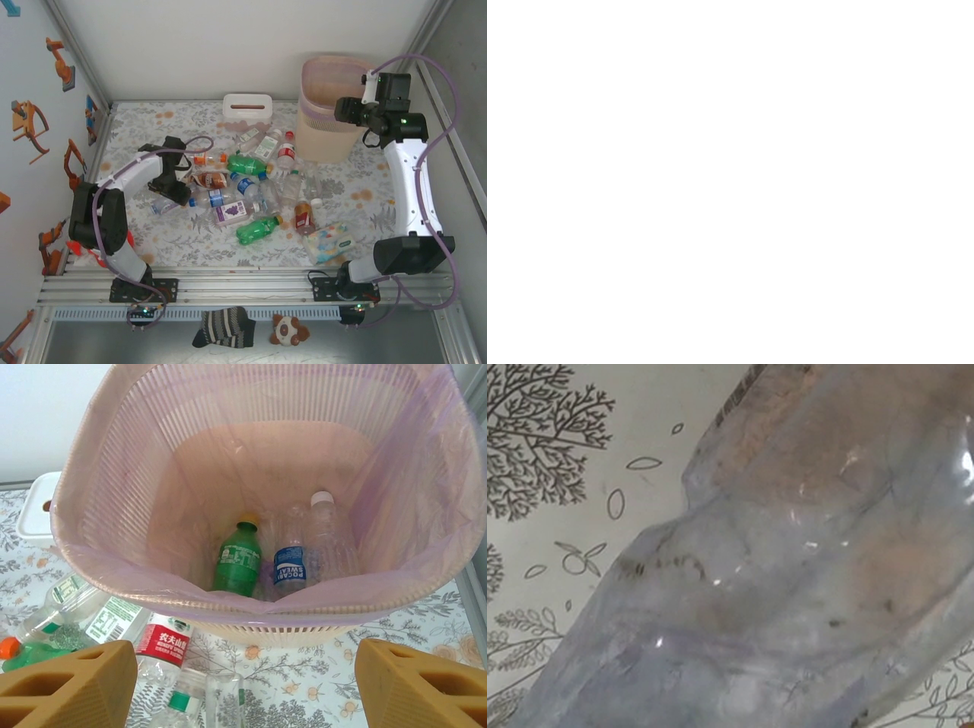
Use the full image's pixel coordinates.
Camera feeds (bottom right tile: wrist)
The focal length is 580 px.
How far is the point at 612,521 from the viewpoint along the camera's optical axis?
0.447ft

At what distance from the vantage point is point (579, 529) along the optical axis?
138mm

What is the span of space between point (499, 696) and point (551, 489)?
69 millimetres

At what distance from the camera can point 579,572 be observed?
14.4 centimetres

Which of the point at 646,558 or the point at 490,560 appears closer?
the point at 646,558

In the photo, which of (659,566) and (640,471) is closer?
(659,566)

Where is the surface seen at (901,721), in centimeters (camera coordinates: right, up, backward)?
(4.5, -4.6, -15.2)

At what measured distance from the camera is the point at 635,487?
132mm

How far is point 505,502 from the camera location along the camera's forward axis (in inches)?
5.39

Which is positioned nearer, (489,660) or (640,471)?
(640,471)

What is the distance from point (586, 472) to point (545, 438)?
0.46 inches

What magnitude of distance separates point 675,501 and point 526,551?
0.041 m

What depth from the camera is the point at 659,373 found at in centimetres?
11.9

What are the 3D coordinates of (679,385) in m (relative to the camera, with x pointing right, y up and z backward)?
(-0.010, 0.033, -0.120)

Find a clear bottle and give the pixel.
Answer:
(850, 552)

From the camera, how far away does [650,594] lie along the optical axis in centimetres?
9.2

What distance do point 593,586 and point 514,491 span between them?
0.030 m

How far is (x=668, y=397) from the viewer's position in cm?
12.1
